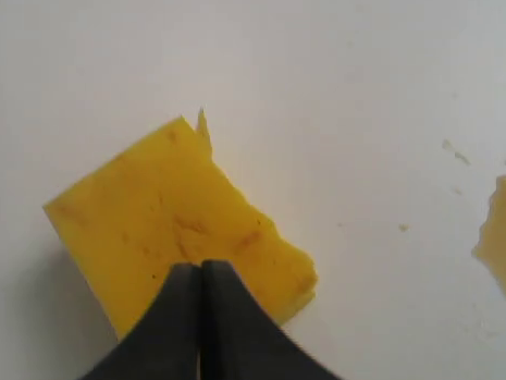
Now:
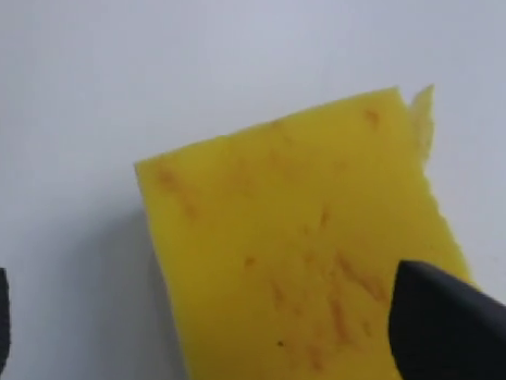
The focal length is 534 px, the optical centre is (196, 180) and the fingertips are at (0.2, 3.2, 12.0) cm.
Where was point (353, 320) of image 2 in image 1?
[190, 249]
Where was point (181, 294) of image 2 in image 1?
[90, 271]
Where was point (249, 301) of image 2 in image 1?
[130, 259]
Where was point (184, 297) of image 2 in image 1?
[92, 272]
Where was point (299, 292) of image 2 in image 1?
[157, 244]
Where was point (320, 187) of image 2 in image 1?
[153, 184]
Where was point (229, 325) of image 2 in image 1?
[122, 276]
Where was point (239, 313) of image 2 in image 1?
[126, 268]
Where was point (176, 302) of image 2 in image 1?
[88, 275]
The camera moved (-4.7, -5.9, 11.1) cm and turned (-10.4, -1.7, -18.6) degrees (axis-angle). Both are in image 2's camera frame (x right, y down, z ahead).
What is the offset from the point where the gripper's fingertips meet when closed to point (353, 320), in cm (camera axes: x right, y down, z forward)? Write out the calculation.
Match in image 1: (190, 249)
Lens distortion: small
Without the rotation = (190, 249) rotated by (10.4, 1.7, 18.6) degrees = (200, 150)
Shift in y = 150 - 320 = -170 px
Pixels from centre = 150 - 180 = -30 px
Depth = (focal length * move down - pixels from centre * move ahead) / shift = (534 * (-5.9) - (-30) * 11.1) / (-170) = (-3150.6 - (-333)) / (-170) = -2817.6 / (-170) = 16.6 cm
Right of the camera = (x - centre x) * depth / focal length = (353 - 196) * 16.6 / 534 = 4.9 cm
Down from the camera = (y - centre y) * depth / focal length = (320 - 180) * 16.6 / 534 = 4.4 cm
From the fingertips = (right, down, depth) - fingertips = (4.9, 4.4, 16.6) - (0.2, 3.2, 12.0) = (4.7, 1.2, 4.6) cm
Would the fingertips close on that exact spot? no
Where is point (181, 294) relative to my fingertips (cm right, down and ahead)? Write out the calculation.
Match in image 1: (90, 271)
Lens distortion: small
Without the rotation = (90, 271) rotated by (10.4, 1.7, 18.6) degrees = (99, 139)
Shift in y = 139 - 294 = -155 px
Pixels from centre = 139 - 180 = -41 px
Depth = (focal length * move down - pixels from centre * move ahead) / shift = (534 * (-5.9) - (-41) * 11.1) / (-155) = (-3150.6 - (-455.1)) / (-155) = -2695.5 / (-155) = 17.4 cm
Right of the camera = (x - centre x) * depth / focal length = (181 - 196) * 17.4 / 534 = -0.5 cm
Down from the camera = (y - centre y) * depth / focal length = (294 - 180) * 17.4 / 534 = 3.7 cm
From the fingertips = (right, down, depth) - fingertips = (-0.5, 3.7, 17.4) - (0.2, 3.2, 12.0) = (-0.7, 0.5, 5.4) cm
Would the fingertips close on that exact spot? no
